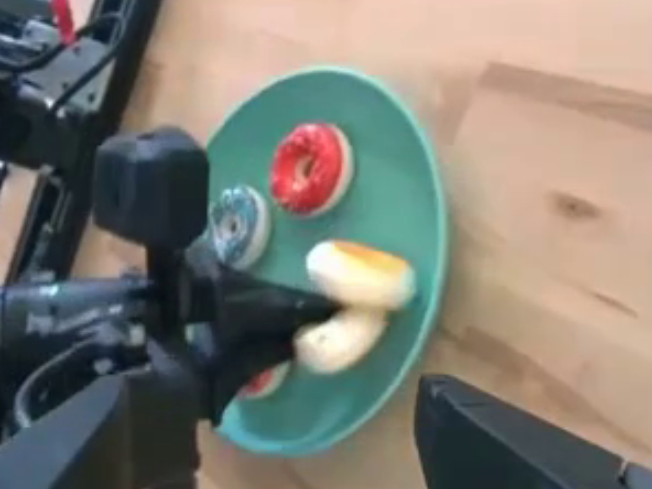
### How much more distant from the viewpoint is the surface at (58,168) than the surface at (353,318)? Round it. Spell it out.
twenty-one centimetres

### what is distance of the surface at (485,263) to the camera
Round it. Spell it out.
thirty-two centimetres

### Tell me the distance from the camera to the surface at (454,428). Round it. Spell it out.
ten centimetres

